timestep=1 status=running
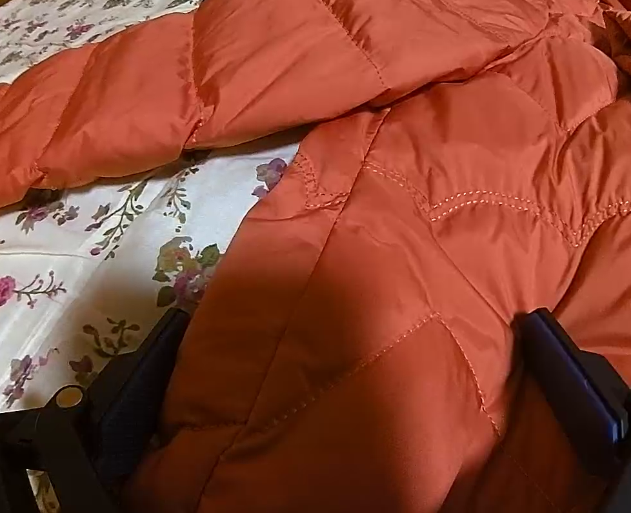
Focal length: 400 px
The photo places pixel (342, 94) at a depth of 5.2 inches.
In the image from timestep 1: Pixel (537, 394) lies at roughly 3.4 inches from the camera.
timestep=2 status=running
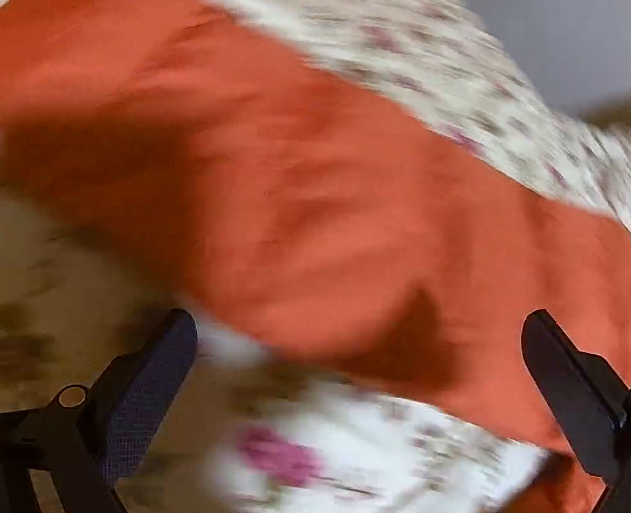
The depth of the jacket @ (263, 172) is 5.2 inches.
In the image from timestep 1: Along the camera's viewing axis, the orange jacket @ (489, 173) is 4.6 inches out.
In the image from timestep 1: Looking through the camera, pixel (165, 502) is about 2.8 inches away.
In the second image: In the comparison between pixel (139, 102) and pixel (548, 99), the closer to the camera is pixel (139, 102).
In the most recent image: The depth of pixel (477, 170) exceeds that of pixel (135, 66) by 3.2 inches.
